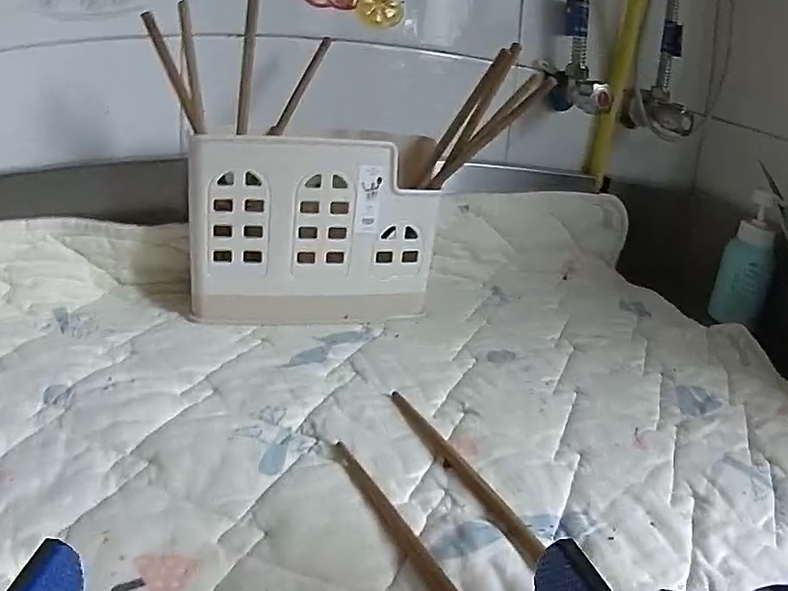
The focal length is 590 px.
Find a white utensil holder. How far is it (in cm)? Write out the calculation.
Position in the image: (305, 228)
Edge pixels: (190, 230), (435, 230)
Size in the image = 435 - 190 = 245 px
Physical size ≈ 18.8 cm
Distance = focal length * physical size / size in the image = 590 * 18.8 / 245 = 45.3 cm
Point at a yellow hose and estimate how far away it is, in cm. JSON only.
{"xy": [621, 72], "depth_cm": 52.6}
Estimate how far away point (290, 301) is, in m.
0.451
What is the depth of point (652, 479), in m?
0.301
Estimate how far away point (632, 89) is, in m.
0.548
